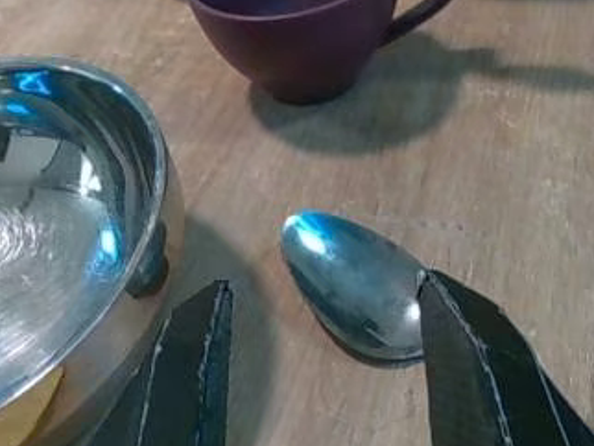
I need the actual distance from the surface at (x=104, y=183) to the surface at (x=574, y=91), not the on-screen one. Report lengths in inches. A rough figure will do. Reply in plain English.
=> The distance is about 8 in.
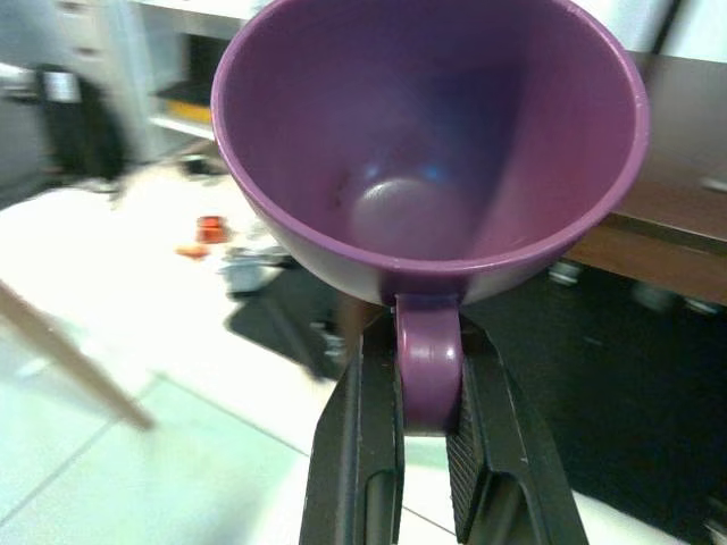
I need the actual distance from the surface at (x=226, y=84) to the surface at (x=324, y=354), not the on-screen one. Report lengths in inches. A rough figure will do. Reply in plain English.
=> The distance is about 38 in.
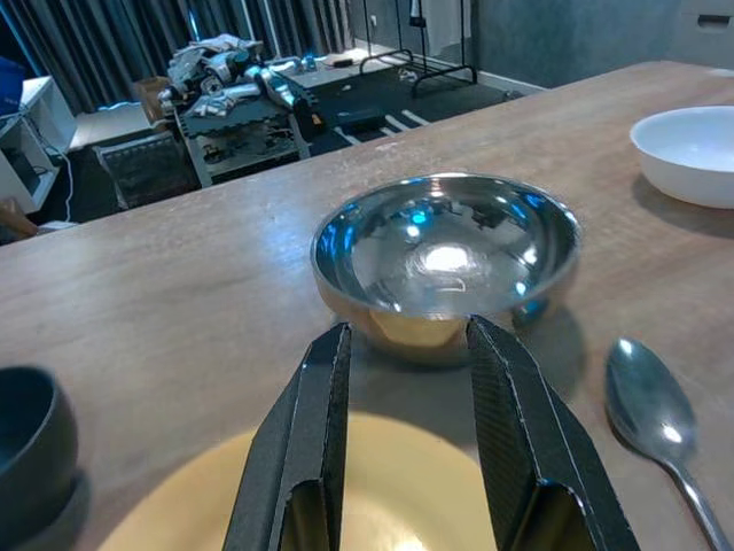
I need the actual distance from the surface at (x=210, y=402) to the surface at (x=101, y=344), not the on-screen one. Report lengths in inches. A rough figure will do. Reply in plain English.
=> The distance is about 5 in.
